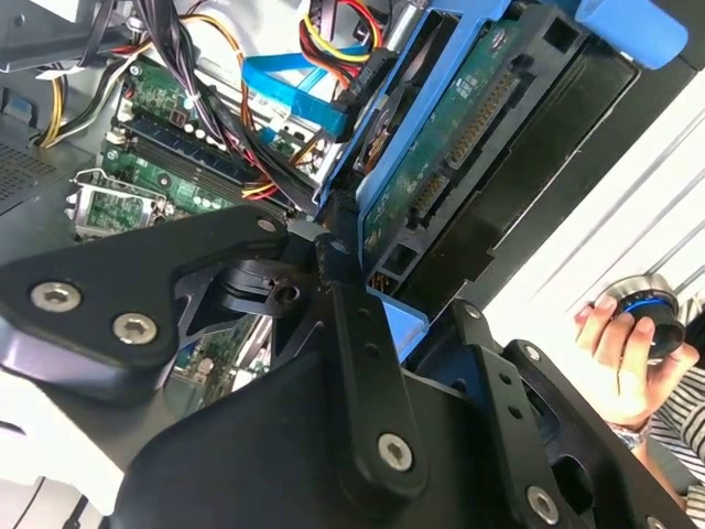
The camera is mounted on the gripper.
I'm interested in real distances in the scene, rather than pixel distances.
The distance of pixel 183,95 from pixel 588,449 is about 33 cm.
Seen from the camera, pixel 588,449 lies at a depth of 9 cm.
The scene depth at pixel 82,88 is 33 cm.
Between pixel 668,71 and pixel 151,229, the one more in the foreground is pixel 151,229.
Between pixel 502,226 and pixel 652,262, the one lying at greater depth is pixel 652,262.
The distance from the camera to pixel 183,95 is 32 cm.
